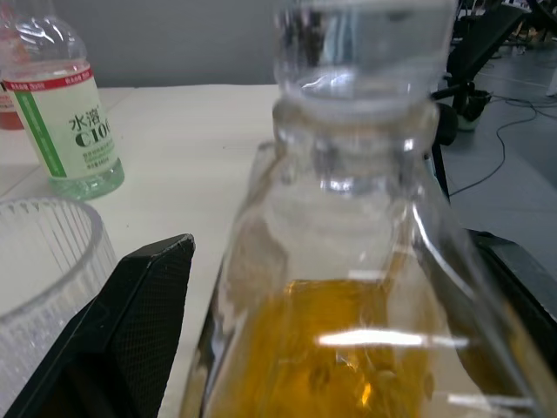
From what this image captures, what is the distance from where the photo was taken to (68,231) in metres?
0.134

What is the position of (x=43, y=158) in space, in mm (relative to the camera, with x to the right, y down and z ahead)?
(-194, -41, 279)

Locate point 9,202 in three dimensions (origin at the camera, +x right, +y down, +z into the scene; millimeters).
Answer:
(-105, -2, 132)

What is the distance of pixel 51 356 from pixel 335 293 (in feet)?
0.341

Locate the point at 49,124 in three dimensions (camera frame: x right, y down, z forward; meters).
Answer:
(-0.178, -0.064, 0.262)

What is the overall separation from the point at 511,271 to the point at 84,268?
106 mm

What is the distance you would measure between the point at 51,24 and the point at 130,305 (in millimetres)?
271

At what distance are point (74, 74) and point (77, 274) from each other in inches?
9.04

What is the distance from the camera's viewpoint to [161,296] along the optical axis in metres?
0.074

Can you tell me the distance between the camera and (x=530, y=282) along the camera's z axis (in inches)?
2.51

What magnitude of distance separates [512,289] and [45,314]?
0.362ft

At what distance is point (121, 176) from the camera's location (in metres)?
0.324

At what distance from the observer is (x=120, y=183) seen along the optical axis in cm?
32.2

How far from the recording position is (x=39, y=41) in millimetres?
240

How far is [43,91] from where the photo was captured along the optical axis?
0.251 metres

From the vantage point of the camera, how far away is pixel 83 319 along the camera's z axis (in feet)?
0.197

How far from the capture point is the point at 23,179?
0.330 meters

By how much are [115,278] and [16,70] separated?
0.856ft
